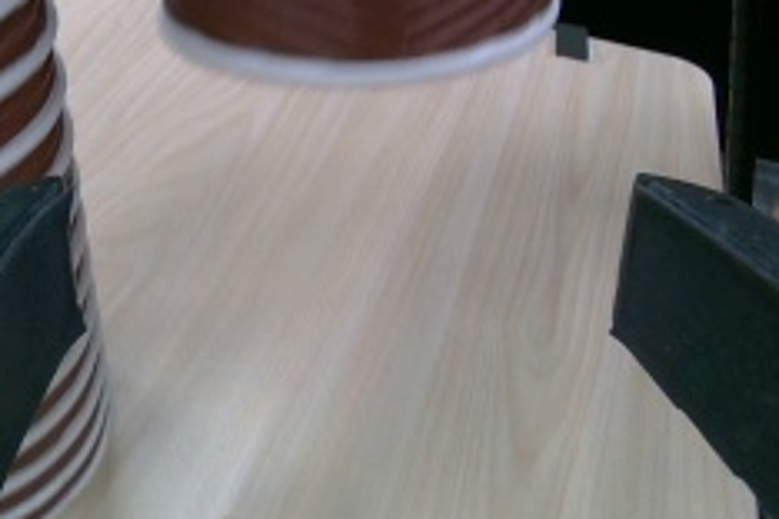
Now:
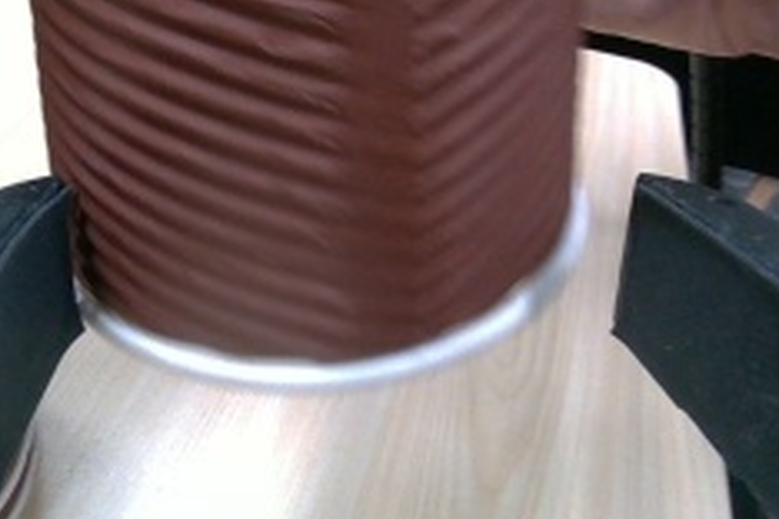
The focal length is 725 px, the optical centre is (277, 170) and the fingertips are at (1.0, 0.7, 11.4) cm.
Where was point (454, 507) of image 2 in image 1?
[493, 472]
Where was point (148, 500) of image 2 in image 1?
[210, 457]
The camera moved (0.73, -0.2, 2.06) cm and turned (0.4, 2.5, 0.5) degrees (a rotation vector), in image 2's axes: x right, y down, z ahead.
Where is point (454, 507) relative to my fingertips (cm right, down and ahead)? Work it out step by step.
In image 1: (493, 472)
Lens distortion: small
Corrected for the turn = (493, 472) rotated by (-0.4, -2.5, -0.5) degrees = (462, 473)
Parallax in y = 473 - 507 = -34 px
Pixels from centre = 473 - 170 = 303 px
Depth = (focal length × move down - pixels from centre × move ahead) / parallax = (725 × (-0.2) - 303 × 2.06) / (-34) = (-145 - 624.18) / (-34) = -769.18 / (-34) = 22.6 cm
Right of the camera = (x - centre x) × depth / focal length = (454 - 277) × 22.6 / 725 = 5.5 cm
Down from the camera = (y - centre y) × depth / focal length = (507 - 170) × 22.6 / 725 = 10.5 cm
Offset = (right, down, depth) - fingertips = (5.5, 10.5, 22.6) - (1.0, 0.7, 11.4) = (4.5, 9.8, 11.2) cm
Is that point where the fingertips would close? no
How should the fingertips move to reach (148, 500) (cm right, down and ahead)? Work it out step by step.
In image 1: (210, 457)
Lens distortion: small
Corrected for the turn = (210, 457) rotated by (-0.4, -2.5, -0.5) degrees = (180, 465)
Parallax in y = 465 - 500 = -35 px
Pixels from centre = 465 - 170 = 295 px
Depth = (focal length × move down - pixels from centre × move ahead) / parallax = (725 × (-0.2) - 295 × 2.06) / (-35) = (-145 - 607.7) / (-35) = -752.7 / (-35) = 21.5 cm
Right of the camera = (x - centre x) × depth / focal length = (148 - 277) × 21.5 / 725 = -3.8 cm
Down from the camera = (y - centre y) × depth / focal length = (500 - 170) × 21.5 / 725 = 9.8 cm
Offset = (right, down, depth) - fingertips = (-3.8, 9.8, 21.5) - (1.0, 0.7, 11.4) = (-4.8, 9.1, 10.1) cm
Is that point where the fingertips would close? no
